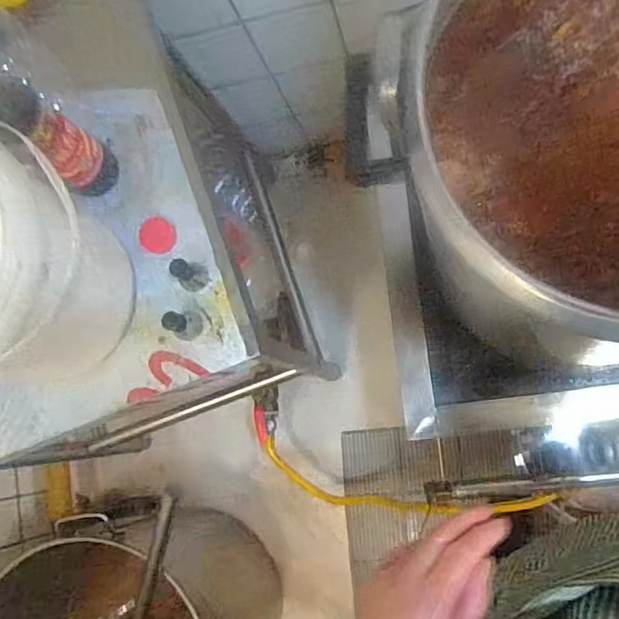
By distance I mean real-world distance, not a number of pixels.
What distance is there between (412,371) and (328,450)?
1.624 ft

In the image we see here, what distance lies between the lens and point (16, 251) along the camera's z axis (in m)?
0.512

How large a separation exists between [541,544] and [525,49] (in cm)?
91.3

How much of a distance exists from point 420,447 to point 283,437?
32.1cm

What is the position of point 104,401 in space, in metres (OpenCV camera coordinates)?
(-0.254, 0.119, 0.731)

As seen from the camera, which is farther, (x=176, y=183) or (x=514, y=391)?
(x=514, y=391)

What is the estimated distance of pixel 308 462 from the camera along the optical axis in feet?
4.309

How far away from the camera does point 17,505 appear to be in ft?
4.461

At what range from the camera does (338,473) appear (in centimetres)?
134.0

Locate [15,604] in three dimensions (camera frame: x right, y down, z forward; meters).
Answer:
(-0.582, 0.592, 1.130)

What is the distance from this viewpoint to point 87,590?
126.1 centimetres

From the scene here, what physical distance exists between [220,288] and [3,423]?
335 millimetres

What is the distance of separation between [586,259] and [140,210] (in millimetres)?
505

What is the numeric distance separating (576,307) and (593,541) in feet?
2.739

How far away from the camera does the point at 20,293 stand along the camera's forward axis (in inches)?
20.32

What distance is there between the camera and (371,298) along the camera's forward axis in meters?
1.449

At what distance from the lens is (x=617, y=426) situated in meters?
0.871

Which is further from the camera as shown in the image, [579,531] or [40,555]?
[40,555]

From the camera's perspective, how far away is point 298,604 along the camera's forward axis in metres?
1.312

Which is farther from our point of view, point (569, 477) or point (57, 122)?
point (569, 477)

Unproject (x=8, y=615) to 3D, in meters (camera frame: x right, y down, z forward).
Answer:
(-0.587, 0.604, 1.111)

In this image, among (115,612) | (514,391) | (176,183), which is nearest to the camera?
(176,183)

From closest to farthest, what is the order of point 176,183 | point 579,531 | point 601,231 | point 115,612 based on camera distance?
point 601,231 < point 176,183 < point 579,531 < point 115,612
